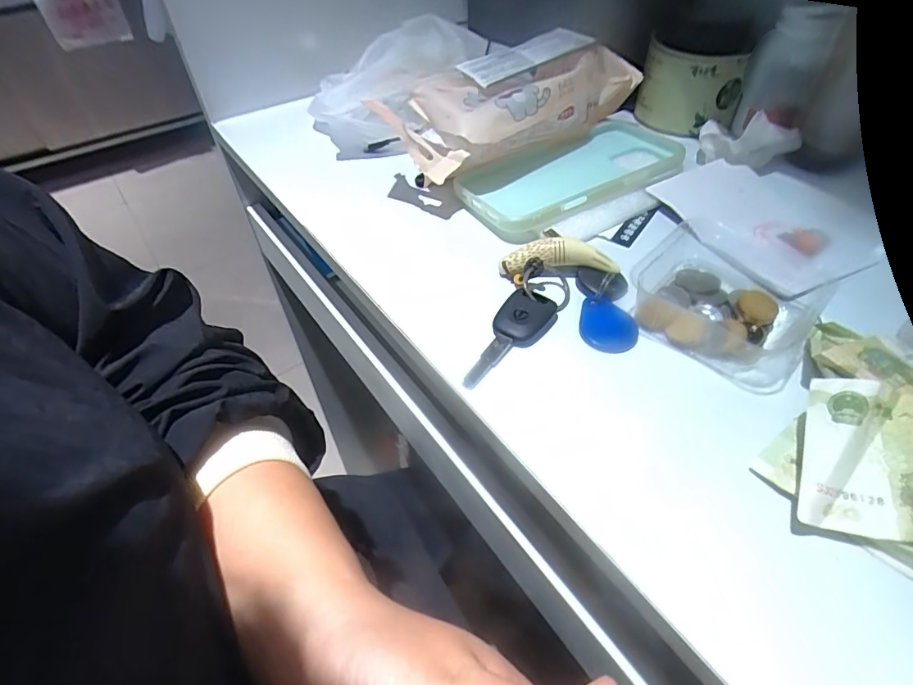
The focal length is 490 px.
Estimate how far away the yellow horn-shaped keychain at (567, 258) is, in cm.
29.7
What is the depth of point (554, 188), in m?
0.356
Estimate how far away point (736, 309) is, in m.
0.260
